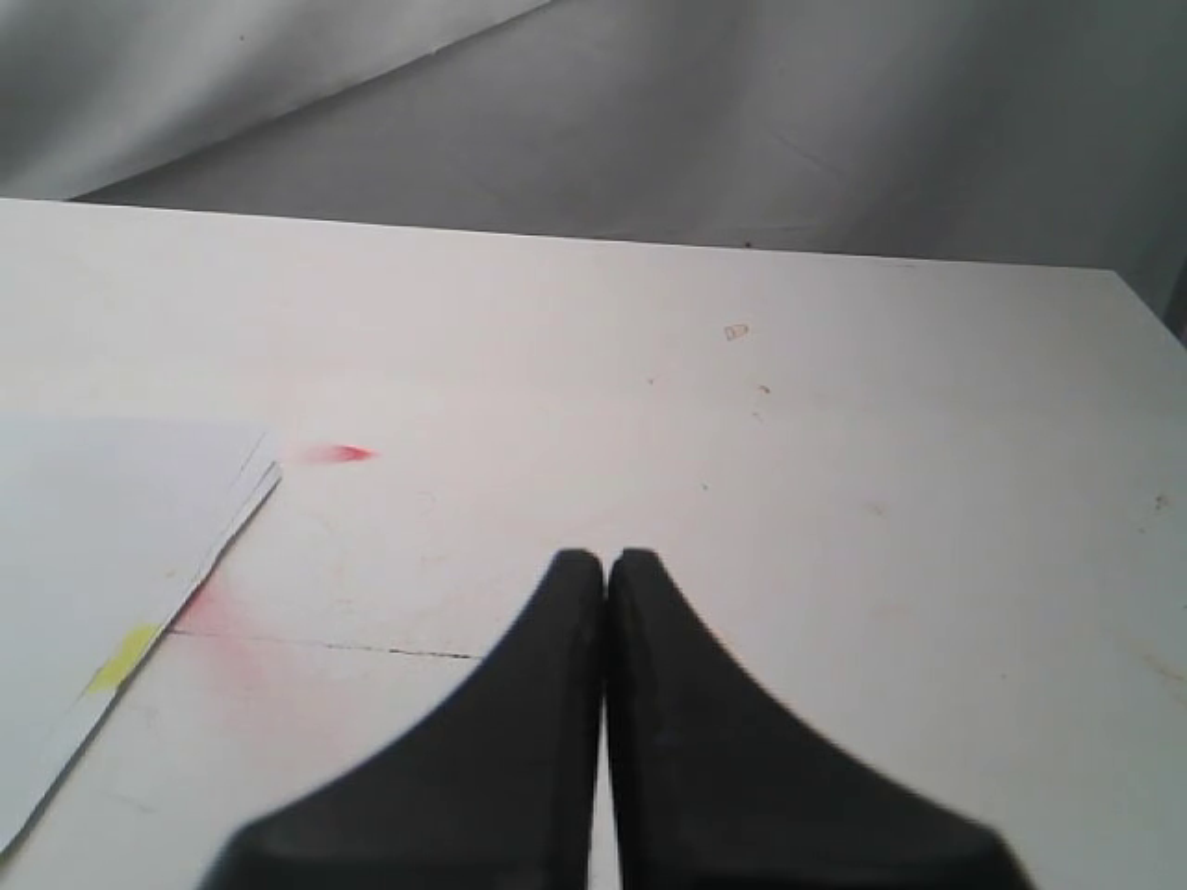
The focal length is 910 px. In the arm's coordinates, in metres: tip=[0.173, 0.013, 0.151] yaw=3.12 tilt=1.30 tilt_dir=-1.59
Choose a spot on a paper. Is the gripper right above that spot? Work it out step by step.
Paper: at (121, 510)
Going straight down, the gripper lands: below the image
Error right in the image: about -0.197 m
Error up in the image: about 0.216 m
Image right, in the arm's axes = (cos(yaw), sin(yaw)) = (cos(3.12), sin(3.12)) = (-1.000, 0.022)
Image up, in the arm's axes = (-sin(yaw), cos(yaw)) = (-0.022, -1.000)
Move = error right * image right + error up * image up = -0.197 * (-1.000, 0.022) + 0.216 * (-0.022, -1.000) = (0.192, -0.220) m
Goal = tip + move = (0.173, 0.013) + (0.192, -0.220) = (0.365, -0.207) m
Distance to move = sqrt(0.192^2 + (-0.220)^2) = 0.292 m
Lined up (within 0.02 m)? 0.292 >= 0.02, so no
